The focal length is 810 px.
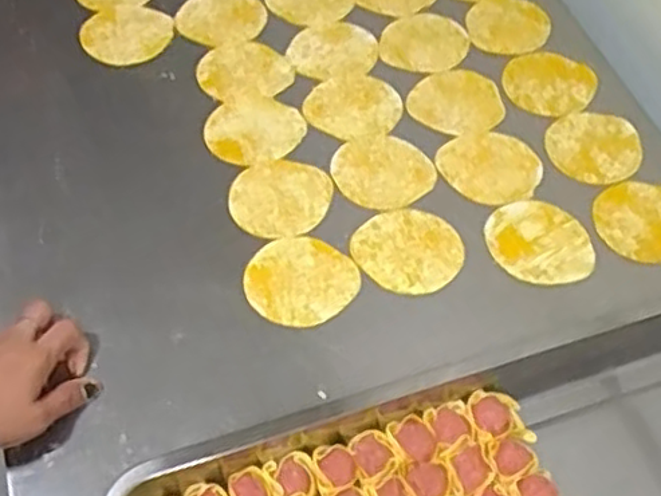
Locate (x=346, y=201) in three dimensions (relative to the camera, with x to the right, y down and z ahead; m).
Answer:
(0.013, -0.039, 0.688)

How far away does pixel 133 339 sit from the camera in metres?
0.607

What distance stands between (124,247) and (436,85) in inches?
12.90

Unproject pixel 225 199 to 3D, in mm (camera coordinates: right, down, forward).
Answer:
(-88, -40, 677)

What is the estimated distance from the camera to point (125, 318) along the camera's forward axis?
61.5 cm

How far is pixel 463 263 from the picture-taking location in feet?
2.170

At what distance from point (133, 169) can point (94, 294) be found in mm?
130

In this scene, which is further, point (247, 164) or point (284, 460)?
point (247, 164)

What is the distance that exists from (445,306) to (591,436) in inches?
5.57

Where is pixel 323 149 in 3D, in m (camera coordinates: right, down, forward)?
(-0.007, -0.086, 0.721)

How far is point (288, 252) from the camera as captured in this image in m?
0.655

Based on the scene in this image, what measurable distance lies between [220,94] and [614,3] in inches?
17.96

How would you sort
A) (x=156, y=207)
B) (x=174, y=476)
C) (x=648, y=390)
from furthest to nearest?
(x=156, y=207) > (x=648, y=390) > (x=174, y=476)

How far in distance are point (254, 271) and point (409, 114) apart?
218 millimetres

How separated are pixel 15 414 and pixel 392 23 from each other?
51.5cm

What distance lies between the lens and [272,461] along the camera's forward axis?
52.8 centimetres

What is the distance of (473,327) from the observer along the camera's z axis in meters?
0.615

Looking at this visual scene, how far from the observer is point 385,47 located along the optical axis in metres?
0.793

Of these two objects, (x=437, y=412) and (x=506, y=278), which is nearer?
(x=437, y=412)

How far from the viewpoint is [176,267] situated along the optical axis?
645mm

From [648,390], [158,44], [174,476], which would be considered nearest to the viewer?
[174,476]

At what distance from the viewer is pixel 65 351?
57.3cm

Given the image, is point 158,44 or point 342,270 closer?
point 342,270
